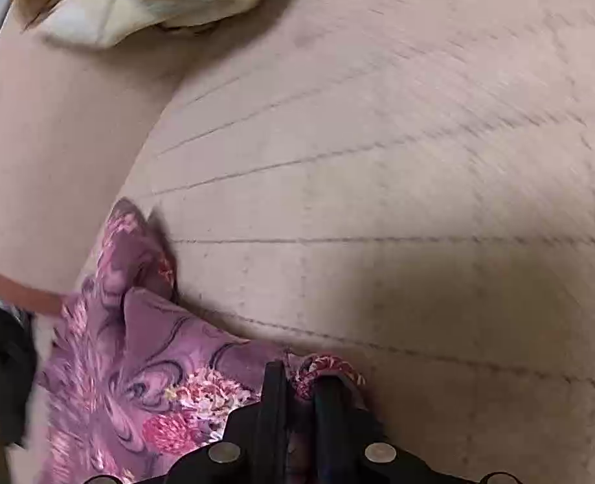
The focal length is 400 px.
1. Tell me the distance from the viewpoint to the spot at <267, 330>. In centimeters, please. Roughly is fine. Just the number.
16
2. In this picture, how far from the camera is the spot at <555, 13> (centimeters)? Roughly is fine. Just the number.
9
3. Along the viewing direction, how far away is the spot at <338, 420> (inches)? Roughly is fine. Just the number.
4
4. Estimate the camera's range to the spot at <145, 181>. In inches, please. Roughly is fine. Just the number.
13
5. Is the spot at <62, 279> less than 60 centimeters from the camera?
yes
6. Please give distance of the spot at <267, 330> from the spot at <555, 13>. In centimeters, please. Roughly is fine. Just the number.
16
